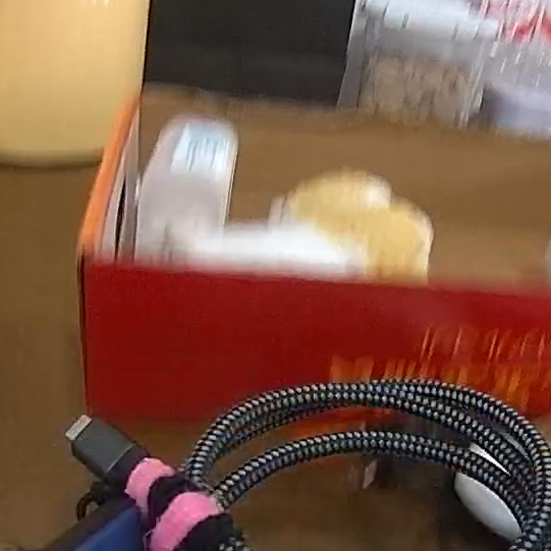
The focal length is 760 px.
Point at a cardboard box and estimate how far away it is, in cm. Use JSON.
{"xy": [172, 342], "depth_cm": 25.7}
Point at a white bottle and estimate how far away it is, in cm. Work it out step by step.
Location: (184, 195)
Edge pixels: (141, 183), (229, 197)
Apparent size = sqrt((229 - 141)**2 + (197 - 183)**2) = 89 px
Actual size ~ 4.1 cm
Depth = focal length * actual size / apparent size = 760 * 4.1 / 89 = 35.0 cm
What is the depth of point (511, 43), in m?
0.704
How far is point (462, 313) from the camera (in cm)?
27.2
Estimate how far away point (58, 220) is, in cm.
42.1
